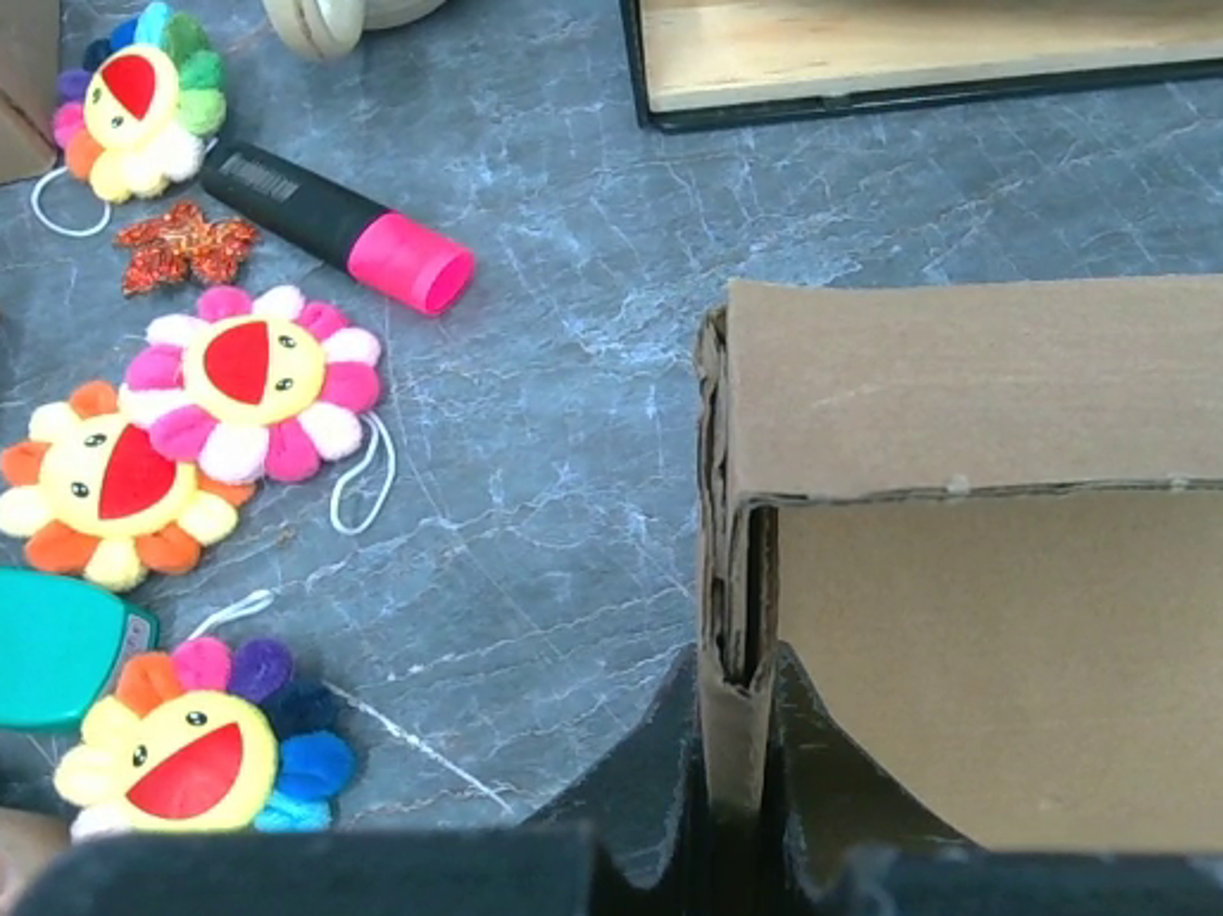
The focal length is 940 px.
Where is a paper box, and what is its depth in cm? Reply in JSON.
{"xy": [1202, 643], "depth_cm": 18.5}
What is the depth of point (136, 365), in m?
0.274
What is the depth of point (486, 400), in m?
0.298
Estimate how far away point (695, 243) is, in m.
0.318
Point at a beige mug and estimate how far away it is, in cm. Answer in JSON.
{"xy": [320, 13], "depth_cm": 29.6}
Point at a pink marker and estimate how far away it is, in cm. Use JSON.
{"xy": [393, 255], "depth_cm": 30.0}
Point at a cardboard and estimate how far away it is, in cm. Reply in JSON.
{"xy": [34, 153], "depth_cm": 32.9}
